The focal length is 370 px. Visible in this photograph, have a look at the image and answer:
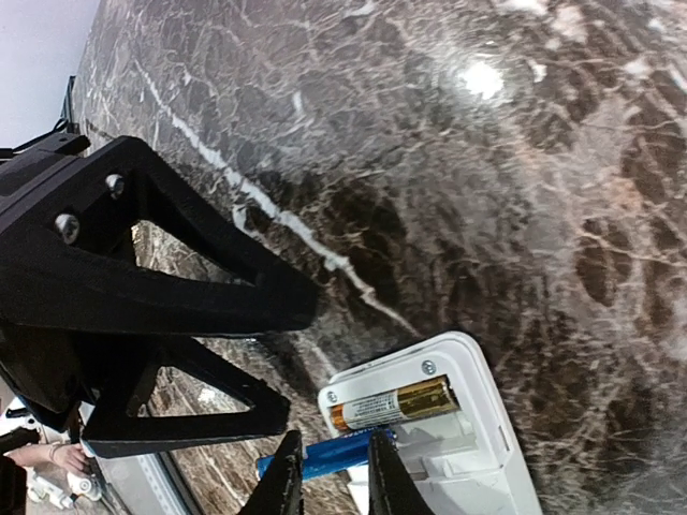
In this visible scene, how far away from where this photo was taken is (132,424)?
106mm

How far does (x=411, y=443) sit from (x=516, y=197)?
0.240ft

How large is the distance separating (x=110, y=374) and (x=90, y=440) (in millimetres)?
27

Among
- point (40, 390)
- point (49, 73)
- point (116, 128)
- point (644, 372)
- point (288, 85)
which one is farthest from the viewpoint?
point (49, 73)

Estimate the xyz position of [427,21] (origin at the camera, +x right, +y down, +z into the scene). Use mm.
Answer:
(27, -68, 88)

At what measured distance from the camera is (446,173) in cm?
9.2

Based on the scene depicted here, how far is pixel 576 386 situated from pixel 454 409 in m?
0.032

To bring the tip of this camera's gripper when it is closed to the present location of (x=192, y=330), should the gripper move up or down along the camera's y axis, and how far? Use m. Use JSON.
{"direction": "up", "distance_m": 0.036}

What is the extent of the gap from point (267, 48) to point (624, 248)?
5.52 inches

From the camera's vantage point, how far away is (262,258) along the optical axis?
96mm

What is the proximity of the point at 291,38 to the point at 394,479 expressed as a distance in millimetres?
144

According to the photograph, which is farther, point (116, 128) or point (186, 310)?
point (116, 128)

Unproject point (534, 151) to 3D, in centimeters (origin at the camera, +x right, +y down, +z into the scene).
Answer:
(4.8, -2.5, 7.6)

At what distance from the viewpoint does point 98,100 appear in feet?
0.989

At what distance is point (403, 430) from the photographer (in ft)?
0.319

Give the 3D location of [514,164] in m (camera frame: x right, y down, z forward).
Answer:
(0.044, -0.023, 0.080)

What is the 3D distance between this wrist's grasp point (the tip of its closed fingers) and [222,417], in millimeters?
45

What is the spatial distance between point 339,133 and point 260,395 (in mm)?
96

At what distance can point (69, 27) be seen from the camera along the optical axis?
0.357 meters

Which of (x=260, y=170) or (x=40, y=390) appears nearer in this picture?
(x=40, y=390)

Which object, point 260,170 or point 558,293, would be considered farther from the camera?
point 260,170

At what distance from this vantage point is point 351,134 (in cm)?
11.0

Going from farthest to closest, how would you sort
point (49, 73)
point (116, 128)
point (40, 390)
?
point (49, 73), point (116, 128), point (40, 390)

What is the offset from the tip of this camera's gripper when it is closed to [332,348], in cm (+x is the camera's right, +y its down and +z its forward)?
(-0.1, -2.1, 3.0)

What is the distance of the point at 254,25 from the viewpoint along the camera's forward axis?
0.136 metres

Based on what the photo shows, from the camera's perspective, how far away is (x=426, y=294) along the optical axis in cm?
9.9

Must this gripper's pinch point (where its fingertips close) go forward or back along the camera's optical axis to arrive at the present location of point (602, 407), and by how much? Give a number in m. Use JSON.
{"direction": "back", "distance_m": 0.025}
